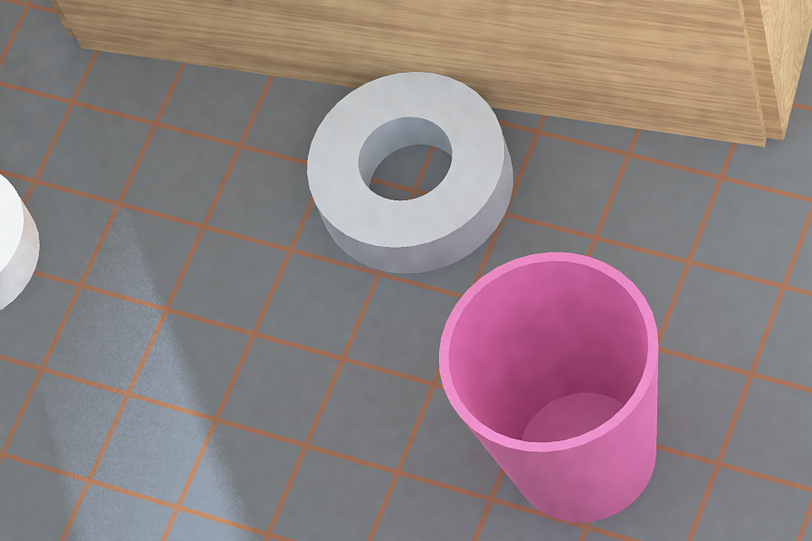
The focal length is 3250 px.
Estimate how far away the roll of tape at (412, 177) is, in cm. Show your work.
Actual size ≈ 7.0 cm
Opposite edges: (373, 80), (447, 264)
Size in pixels = sqrt((447 - 373)^2 + (264 - 80)^2) = 198 px
Distance from the camera = focal length * actual size / size in pixels = 3250 * 7.0 / 198 = 114.9 cm
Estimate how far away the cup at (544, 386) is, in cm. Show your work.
Actual size ≈ 6.4 cm
Opposite edges: (442, 384), (656, 389)
Size in pixels = sqrt((656 - 442)^2 + (389 - 384)^2) = 214 px
Distance from the camera = focal length * actual size / size in pixels = 3250 * 6.4 / 214 = 97.2 cm
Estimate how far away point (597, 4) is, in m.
1.028
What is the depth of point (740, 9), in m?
1.009
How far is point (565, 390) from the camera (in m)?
1.048
